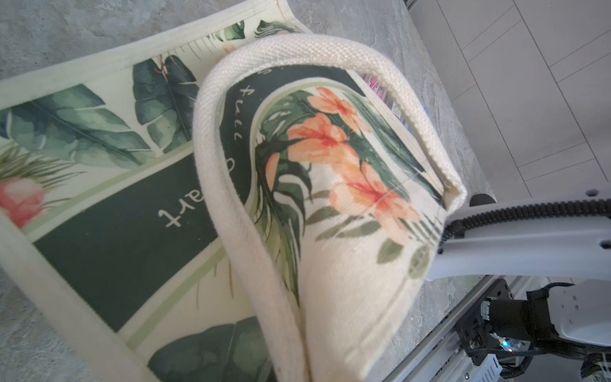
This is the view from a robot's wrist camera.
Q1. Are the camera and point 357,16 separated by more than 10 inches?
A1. Yes

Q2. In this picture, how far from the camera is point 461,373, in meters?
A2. Approx. 0.362 meters

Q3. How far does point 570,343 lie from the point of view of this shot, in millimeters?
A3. Approx. 315 millimeters

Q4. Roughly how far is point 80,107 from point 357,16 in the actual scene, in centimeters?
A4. Approx. 54.7 centimeters

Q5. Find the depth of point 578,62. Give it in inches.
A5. Approx. 20.7 inches

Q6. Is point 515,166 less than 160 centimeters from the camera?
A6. Yes

